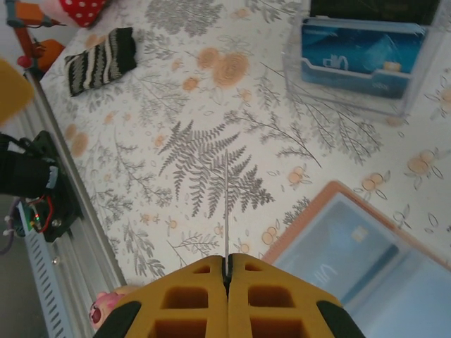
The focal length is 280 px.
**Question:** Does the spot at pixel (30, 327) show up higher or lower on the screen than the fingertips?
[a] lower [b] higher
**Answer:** a

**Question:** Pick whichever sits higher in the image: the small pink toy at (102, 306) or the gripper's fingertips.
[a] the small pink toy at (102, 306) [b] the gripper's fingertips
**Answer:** b

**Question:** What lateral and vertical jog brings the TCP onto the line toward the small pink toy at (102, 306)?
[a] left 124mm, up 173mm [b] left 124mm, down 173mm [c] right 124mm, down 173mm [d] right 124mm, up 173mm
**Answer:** b

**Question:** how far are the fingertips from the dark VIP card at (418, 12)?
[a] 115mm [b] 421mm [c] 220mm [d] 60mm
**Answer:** c

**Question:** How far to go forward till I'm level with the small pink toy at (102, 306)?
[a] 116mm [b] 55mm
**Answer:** a

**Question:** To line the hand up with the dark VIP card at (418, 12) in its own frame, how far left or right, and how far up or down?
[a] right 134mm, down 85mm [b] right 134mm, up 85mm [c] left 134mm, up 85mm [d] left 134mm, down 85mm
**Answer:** b

